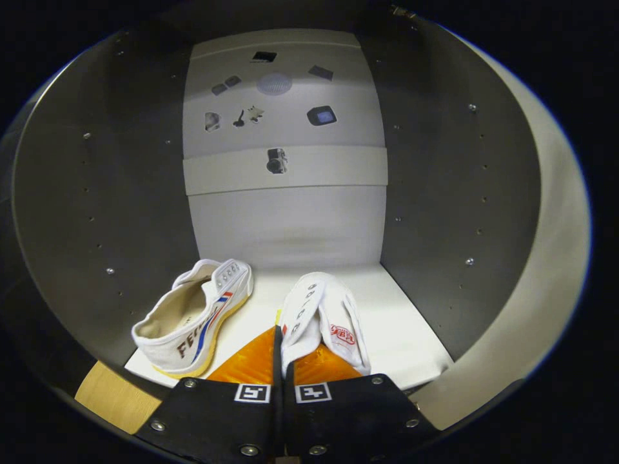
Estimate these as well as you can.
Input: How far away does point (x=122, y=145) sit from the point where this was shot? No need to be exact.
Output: 145 millimeters
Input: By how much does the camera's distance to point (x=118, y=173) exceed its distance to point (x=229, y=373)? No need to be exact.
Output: 76 millimeters
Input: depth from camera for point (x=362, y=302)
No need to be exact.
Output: 260 millimeters
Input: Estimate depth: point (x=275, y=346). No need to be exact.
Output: 106 millimeters
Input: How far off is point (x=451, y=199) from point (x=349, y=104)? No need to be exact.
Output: 242 millimeters
